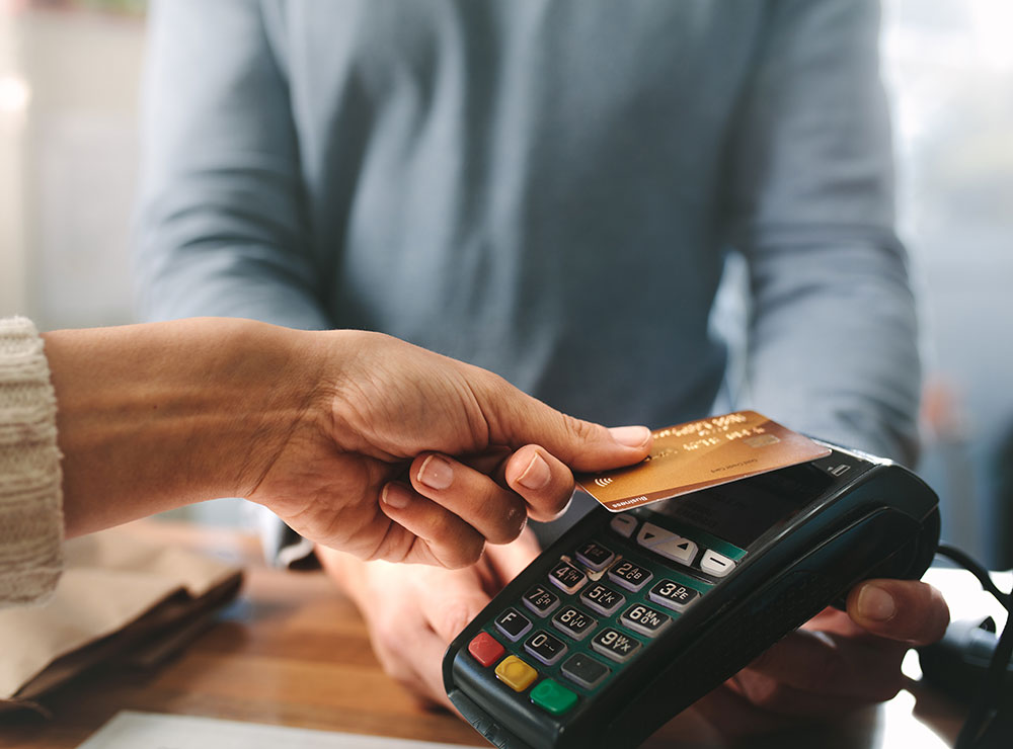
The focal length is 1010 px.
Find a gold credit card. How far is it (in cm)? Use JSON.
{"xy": [702, 460], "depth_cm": 35.3}
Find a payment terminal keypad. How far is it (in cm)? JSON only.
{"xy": [600, 608], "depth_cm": 33.7}
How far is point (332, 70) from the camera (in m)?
0.50
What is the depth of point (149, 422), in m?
0.33
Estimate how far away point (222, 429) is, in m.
0.34
